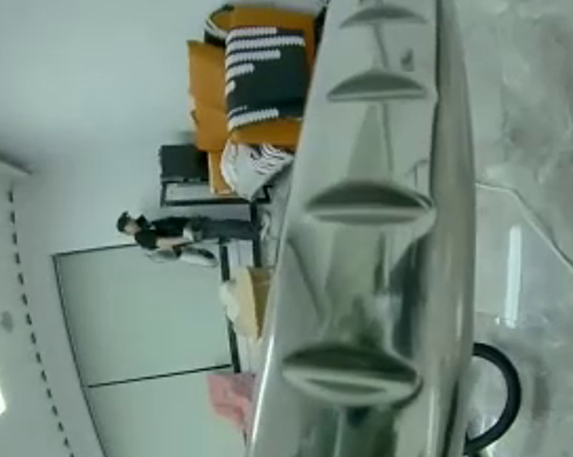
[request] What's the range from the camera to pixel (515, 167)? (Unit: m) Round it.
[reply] 0.7 m
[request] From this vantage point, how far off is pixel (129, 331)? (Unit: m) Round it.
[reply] 3.8 m
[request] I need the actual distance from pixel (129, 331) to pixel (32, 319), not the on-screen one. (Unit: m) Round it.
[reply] 1.2 m
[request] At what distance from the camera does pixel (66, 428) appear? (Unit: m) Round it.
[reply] 3.3 m
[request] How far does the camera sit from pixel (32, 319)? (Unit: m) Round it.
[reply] 3.3 m
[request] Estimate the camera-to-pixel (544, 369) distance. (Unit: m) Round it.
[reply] 0.6 m
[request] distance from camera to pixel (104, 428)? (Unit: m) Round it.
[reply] 3.6 m
